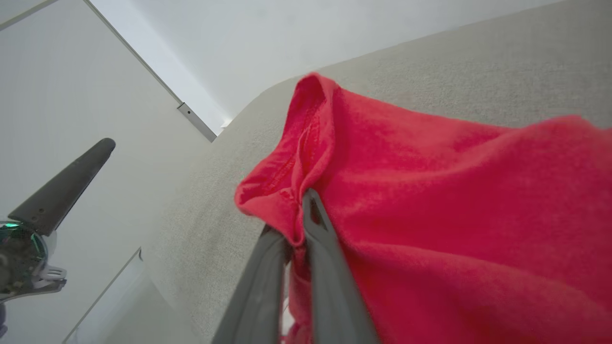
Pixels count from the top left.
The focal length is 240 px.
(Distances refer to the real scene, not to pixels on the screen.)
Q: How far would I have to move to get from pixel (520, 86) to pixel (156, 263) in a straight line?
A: About 455 mm.
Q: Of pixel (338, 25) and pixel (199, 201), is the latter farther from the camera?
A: No.
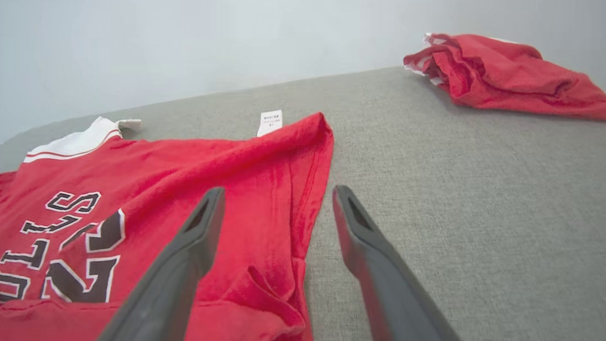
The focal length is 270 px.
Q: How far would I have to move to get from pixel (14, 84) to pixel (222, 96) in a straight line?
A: About 730 mm.
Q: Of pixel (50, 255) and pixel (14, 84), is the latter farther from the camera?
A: Yes.
